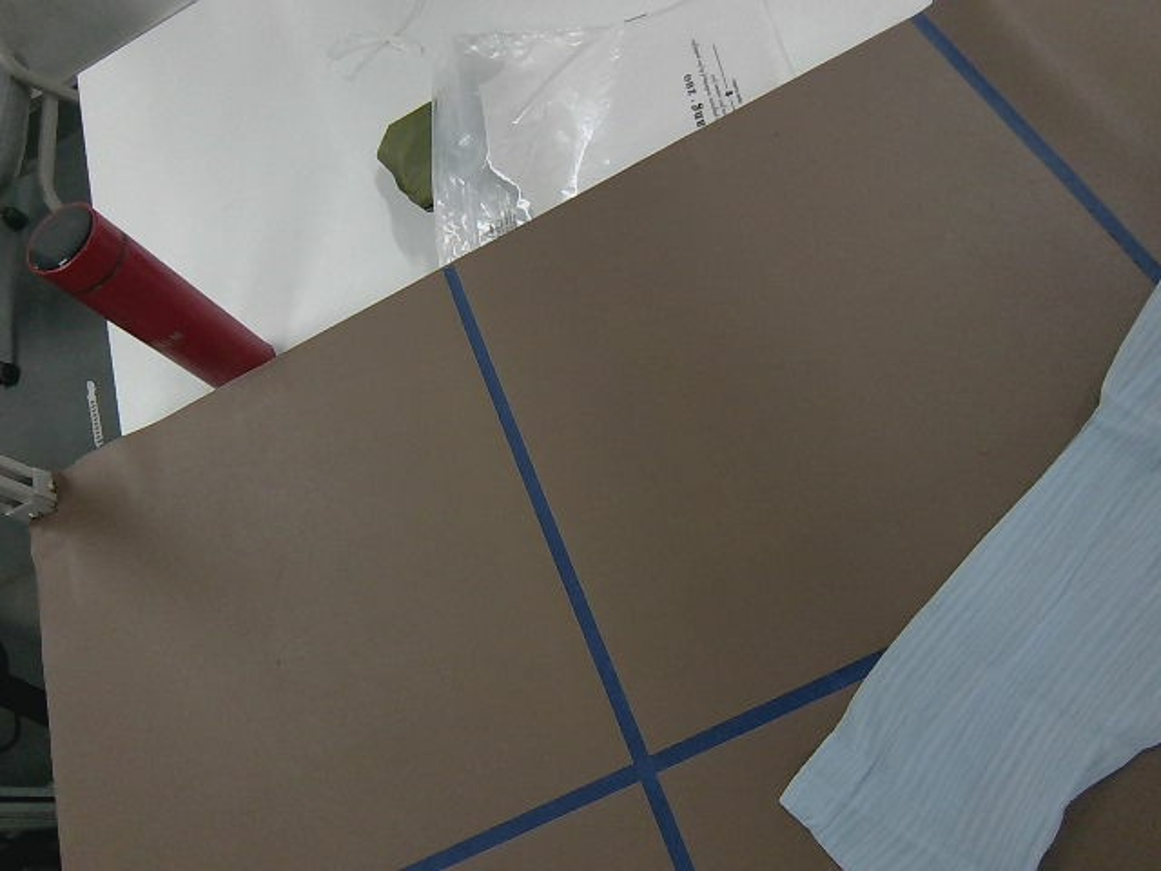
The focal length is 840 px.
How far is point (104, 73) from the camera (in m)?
1.093
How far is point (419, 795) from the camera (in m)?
0.515
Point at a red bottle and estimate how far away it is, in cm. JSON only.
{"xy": [78, 249], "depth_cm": 62.2}
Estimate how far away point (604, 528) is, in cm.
54.6
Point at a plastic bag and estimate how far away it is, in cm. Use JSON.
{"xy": [541, 113], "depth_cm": 80.4}
